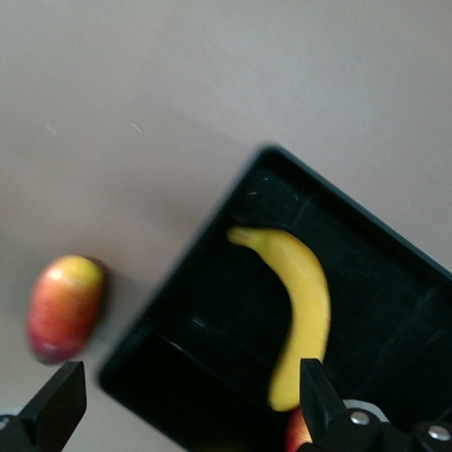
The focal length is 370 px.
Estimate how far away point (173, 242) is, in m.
0.371
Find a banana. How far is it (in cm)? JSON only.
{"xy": [303, 301], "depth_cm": 32.7}
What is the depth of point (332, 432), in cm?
9.9
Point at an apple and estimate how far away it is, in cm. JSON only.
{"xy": [296, 435], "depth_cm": 34.6}
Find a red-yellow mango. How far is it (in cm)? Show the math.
Location: (63, 307)
Edge pixels: (53, 364), (78, 255)
Size in pixels = sqrt((78 - 53)^2 + (364 - 255)^2) = 112 px
Actual size: about 11.2 cm
Depth = focal length * actual size / size in pixels = 370 * 11.2 / 112 = 37.0 cm
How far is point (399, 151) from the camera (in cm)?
32.5
